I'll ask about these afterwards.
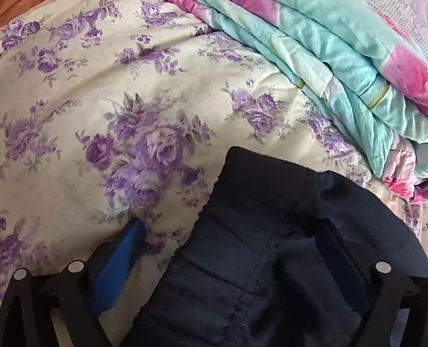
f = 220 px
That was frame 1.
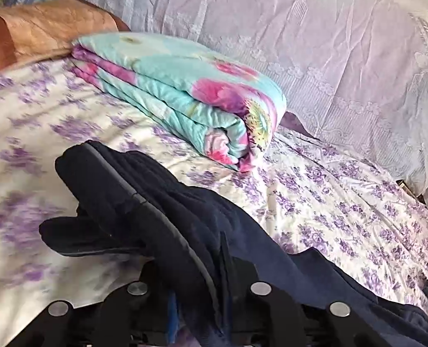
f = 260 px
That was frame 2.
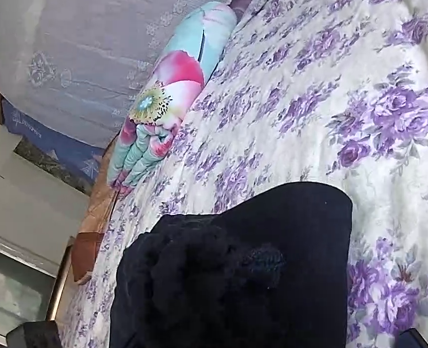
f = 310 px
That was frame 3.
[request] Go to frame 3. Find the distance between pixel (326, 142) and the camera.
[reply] 0.178 meters
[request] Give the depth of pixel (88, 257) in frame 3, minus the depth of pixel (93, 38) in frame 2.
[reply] 0.421 meters
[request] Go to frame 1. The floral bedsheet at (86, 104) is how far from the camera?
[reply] 0.109 meters
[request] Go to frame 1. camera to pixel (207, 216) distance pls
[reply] 0.099 meters
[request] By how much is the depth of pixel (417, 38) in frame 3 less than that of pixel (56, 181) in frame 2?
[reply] 0.072 meters
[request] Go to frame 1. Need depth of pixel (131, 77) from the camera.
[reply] 0.129 meters
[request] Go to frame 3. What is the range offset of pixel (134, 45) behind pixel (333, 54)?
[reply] 0.673 meters
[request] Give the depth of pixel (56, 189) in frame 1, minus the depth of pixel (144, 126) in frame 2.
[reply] -0.302 meters
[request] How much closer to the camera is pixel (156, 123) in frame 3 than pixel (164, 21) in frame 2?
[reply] 0.178 meters
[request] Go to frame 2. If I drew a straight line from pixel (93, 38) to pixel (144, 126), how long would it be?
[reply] 0.260 meters
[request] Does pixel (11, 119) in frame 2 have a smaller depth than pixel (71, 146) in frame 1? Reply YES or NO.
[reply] NO
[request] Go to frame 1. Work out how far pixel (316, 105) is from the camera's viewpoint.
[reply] 0.186 meters
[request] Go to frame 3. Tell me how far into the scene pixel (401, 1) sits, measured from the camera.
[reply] 0.198 meters
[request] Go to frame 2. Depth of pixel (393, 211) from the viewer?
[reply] 0.633 meters
